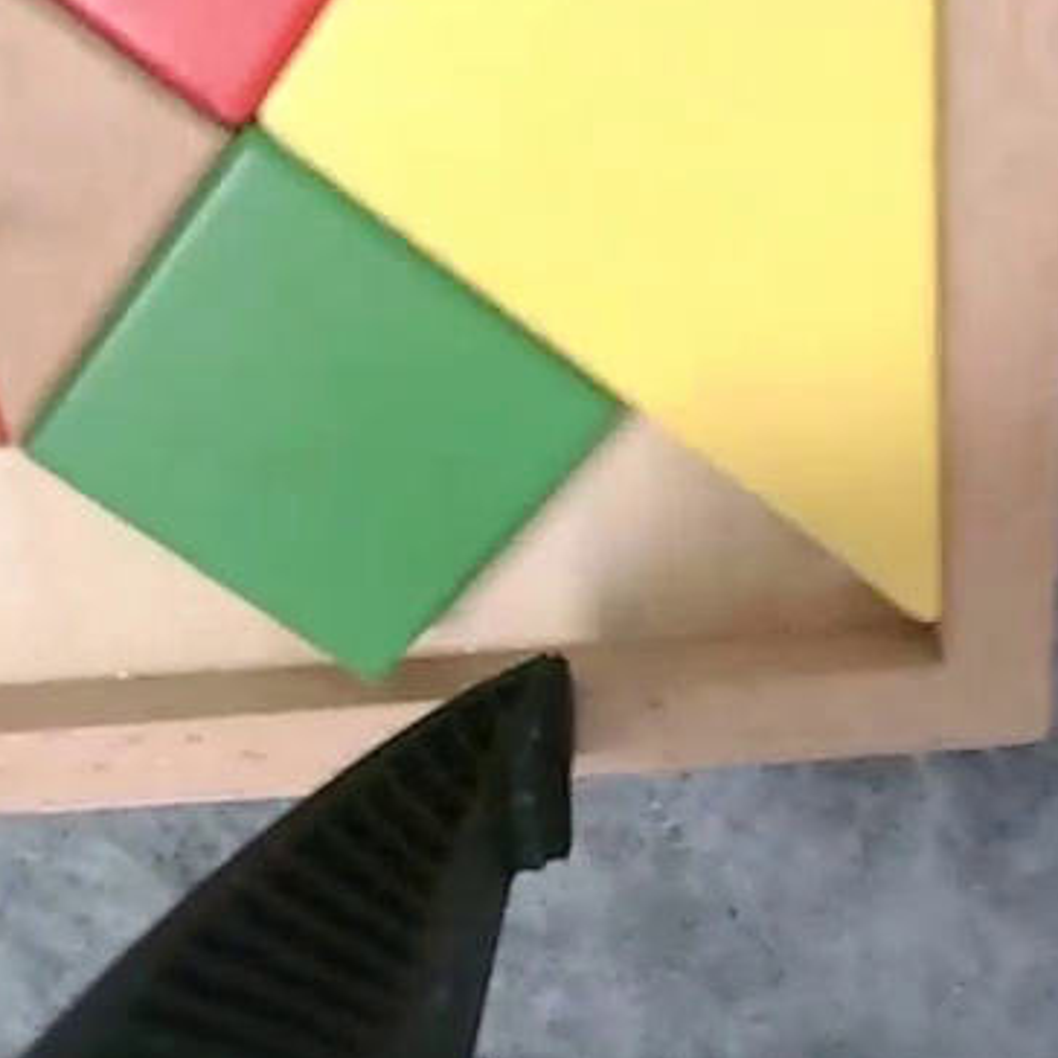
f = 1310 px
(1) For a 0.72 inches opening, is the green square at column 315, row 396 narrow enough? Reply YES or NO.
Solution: NO
